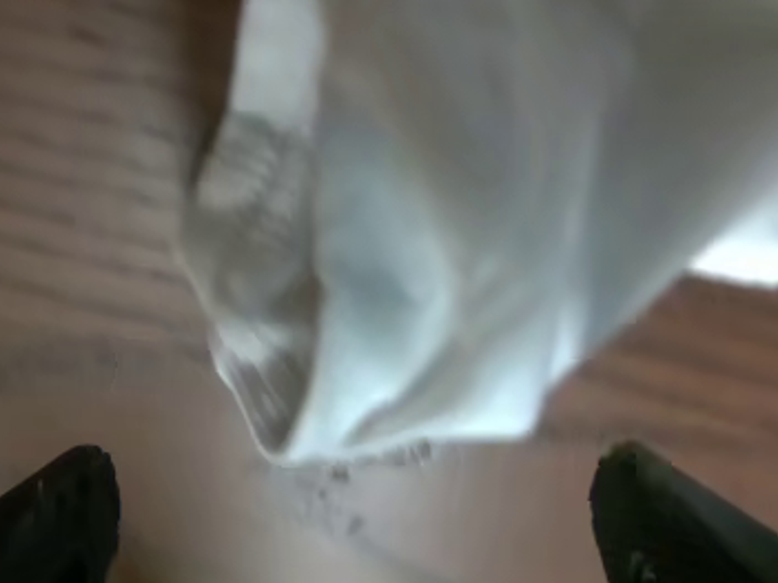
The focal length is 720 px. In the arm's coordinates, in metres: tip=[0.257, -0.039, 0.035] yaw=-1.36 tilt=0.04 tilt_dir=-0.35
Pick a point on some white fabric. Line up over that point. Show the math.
White fabric: pixel (482, 189)
Going straight down, the gripper lands at: (350, 430)
Error right in the image ≈ 0.016 m
Error up in the image ≈ 0.036 m
Image right, in the arm's axes = (cos(yaw), sin(yaw)) = (cos(-1.36), sin(-1.36)) = (0.209, -0.978)
Image up, in the arm's axes = (-sin(yaw), cos(yaw)) = (0.978, 0.209)
Move = error right × image right + error up × image up = 0.016 × (0.209, -0.978) + 0.036 × (0.978, 0.209) = (0.039, -0.008) m
Goal = tip + move = (0.257, -0.039) + (0.039, -0.008) = (0.296, -0.047) m
Distance to move = √(0.039² + (-0.008)²) = 0.040 m
Lined up already (within 0.02 m)? 0.040 ≥ 0.02, so no
